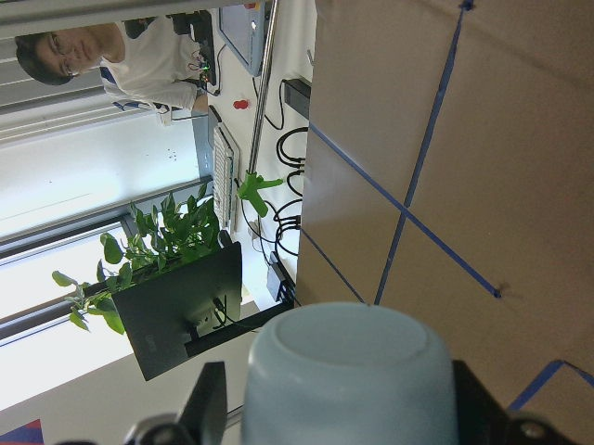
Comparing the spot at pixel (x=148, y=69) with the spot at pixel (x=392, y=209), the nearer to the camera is the spot at pixel (x=392, y=209).
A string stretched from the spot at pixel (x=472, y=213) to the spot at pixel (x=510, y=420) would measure 39 centimetres.
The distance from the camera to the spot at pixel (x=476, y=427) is 13 centimetres.
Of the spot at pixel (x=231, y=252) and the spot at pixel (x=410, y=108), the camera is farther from the spot at pixel (x=231, y=252).
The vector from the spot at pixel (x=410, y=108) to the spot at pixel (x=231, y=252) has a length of 68 centimetres.
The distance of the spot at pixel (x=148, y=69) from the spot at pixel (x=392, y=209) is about 122 centimetres.
